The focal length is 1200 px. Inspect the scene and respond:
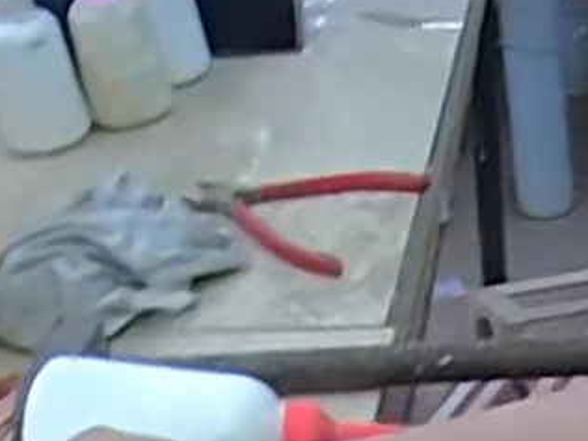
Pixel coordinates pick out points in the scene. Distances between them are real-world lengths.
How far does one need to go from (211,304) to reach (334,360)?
0.114 metres

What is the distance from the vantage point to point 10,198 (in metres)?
0.852

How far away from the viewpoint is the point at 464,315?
1596 mm

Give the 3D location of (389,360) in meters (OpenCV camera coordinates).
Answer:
(0.045, 0.065, 0.556)

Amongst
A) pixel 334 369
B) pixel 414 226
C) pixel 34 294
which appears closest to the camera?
pixel 334 369

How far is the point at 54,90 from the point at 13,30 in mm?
54

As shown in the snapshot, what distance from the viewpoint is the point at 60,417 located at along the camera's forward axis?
1.625 feet

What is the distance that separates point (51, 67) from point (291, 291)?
335 mm

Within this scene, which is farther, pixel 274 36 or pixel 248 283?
pixel 274 36

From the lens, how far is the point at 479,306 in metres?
1.600

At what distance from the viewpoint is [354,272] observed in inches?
26.21

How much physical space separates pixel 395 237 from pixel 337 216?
0.152 ft

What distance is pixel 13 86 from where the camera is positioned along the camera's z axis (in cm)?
90.8

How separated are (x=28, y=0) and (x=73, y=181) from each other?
13.9 centimetres

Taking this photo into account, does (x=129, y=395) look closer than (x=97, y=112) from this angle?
Yes

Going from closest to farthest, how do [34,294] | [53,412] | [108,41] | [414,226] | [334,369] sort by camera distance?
1. [53,412]
2. [334,369]
3. [34,294]
4. [414,226]
5. [108,41]

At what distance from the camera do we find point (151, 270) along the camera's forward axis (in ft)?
2.162

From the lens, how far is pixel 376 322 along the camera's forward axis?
0.613 meters

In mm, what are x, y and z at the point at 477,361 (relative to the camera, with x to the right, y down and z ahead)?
(84, 65, 542)

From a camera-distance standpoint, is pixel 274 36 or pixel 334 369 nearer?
pixel 334 369

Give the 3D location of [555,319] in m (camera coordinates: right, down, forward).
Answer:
(0.334, 0.126, 1.508)

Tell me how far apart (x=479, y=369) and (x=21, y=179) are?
0.438m

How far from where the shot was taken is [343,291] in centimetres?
65.1
